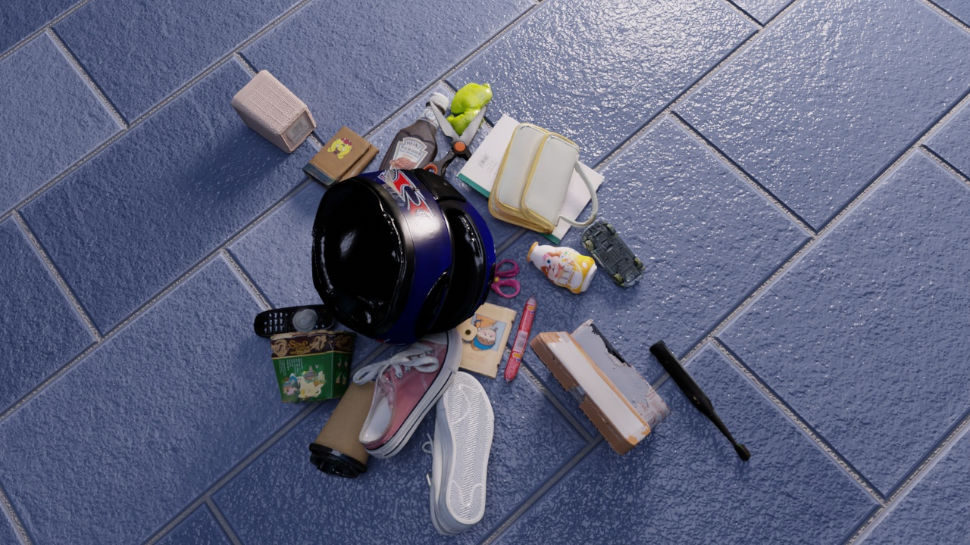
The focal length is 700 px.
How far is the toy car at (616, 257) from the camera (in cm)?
113.3
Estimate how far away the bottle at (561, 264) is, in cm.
111.9
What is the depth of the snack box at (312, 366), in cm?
107.9
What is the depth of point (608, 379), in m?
0.895
